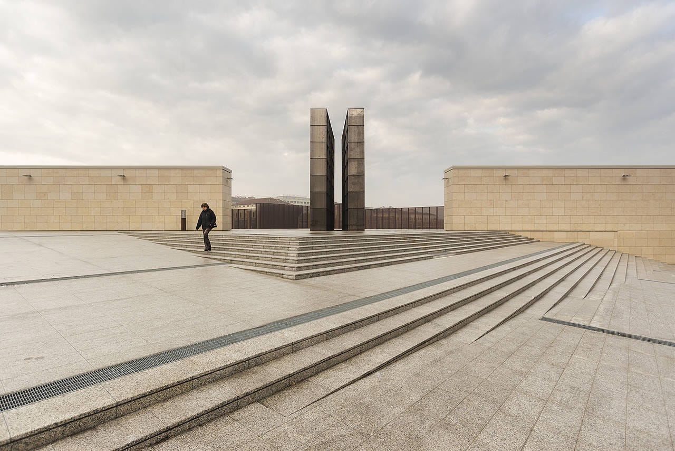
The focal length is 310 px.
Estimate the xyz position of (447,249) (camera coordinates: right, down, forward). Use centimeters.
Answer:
(481, 104, 1354)

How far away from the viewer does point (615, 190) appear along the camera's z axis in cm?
2181

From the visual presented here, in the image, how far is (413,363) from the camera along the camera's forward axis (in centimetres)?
381

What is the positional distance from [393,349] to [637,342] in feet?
13.1

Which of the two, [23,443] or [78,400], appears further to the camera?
[78,400]

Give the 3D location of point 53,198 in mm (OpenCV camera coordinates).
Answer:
(-17828, -1705, 19531)

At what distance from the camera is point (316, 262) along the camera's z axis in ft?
28.6

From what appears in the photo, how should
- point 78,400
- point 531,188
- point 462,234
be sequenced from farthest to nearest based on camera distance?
point 531,188 → point 462,234 → point 78,400

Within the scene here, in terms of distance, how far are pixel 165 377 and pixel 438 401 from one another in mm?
2553

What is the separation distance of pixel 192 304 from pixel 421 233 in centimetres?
1426

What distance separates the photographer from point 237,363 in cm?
313

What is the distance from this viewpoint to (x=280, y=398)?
294cm

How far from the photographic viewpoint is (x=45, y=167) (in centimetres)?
1939

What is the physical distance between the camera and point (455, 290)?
6.47m

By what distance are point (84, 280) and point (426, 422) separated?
7246mm

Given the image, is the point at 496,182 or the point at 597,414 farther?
the point at 496,182

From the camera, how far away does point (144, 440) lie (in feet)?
7.30

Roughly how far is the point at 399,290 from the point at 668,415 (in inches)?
152

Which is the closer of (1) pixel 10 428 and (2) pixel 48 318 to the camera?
(1) pixel 10 428

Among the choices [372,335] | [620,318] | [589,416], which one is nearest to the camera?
[589,416]

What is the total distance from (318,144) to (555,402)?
649 inches

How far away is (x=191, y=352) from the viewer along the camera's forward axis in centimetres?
331

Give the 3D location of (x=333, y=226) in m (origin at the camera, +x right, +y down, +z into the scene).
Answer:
(-0.28, 0.06, 21.77)
